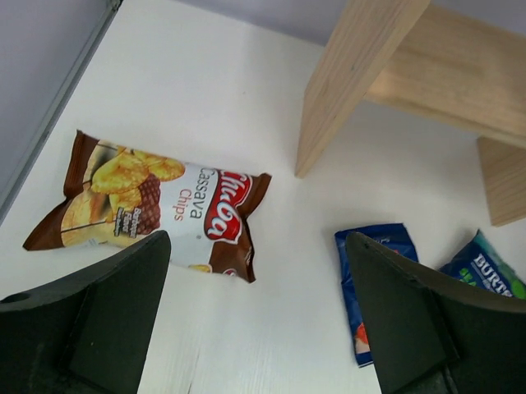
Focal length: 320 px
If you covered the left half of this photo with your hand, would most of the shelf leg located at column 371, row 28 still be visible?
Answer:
Yes
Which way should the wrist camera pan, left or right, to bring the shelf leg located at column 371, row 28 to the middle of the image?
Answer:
Right
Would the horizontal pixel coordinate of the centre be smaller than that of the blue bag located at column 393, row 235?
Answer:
Yes
